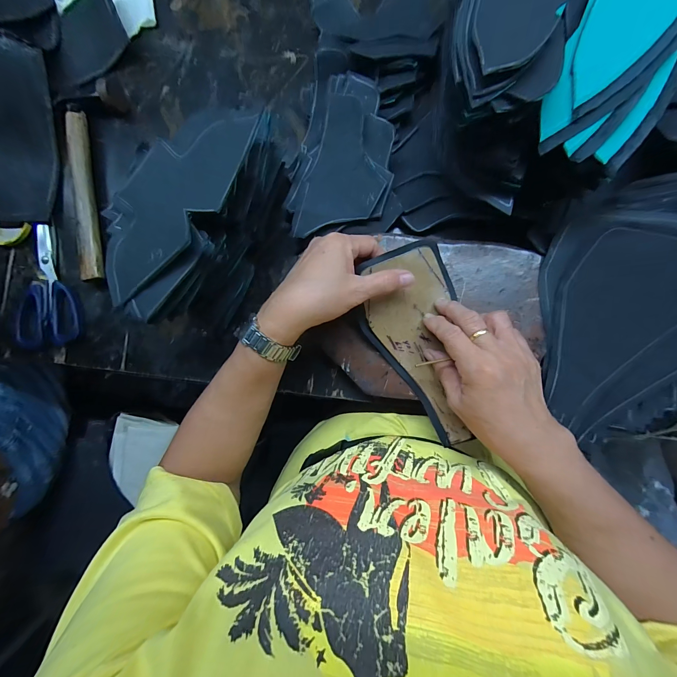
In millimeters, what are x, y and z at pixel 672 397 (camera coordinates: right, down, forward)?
(325, 57, 285)

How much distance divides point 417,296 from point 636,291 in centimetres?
19.8

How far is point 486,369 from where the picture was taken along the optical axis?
23.8 cm

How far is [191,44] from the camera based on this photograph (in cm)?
36.8

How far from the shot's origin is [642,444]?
0.492 meters

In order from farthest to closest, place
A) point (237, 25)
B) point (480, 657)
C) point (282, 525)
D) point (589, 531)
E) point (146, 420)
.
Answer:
point (146, 420), point (237, 25), point (589, 531), point (282, 525), point (480, 657)

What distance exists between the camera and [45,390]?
52.5 centimetres

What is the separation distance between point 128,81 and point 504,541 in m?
0.612

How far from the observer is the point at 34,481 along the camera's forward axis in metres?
0.551

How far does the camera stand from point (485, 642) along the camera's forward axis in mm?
151

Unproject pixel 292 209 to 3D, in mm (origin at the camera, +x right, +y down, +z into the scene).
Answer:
(-50, -140, 319)

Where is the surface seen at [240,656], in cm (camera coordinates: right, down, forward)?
(-4.8, 15.6, 14.4)

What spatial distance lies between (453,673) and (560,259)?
0.330 metres

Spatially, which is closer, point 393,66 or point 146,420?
point 393,66

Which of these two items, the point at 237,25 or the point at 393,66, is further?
the point at 237,25

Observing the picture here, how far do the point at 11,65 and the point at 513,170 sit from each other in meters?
0.546

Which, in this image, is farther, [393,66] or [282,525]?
[393,66]

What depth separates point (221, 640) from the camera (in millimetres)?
150

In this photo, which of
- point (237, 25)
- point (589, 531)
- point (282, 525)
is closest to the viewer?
point (282, 525)

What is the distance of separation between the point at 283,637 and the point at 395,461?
14.7 cm

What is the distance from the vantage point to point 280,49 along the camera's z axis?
0.361 meters

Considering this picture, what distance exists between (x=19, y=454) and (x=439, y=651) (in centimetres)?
71.5

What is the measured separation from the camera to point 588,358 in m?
0.293
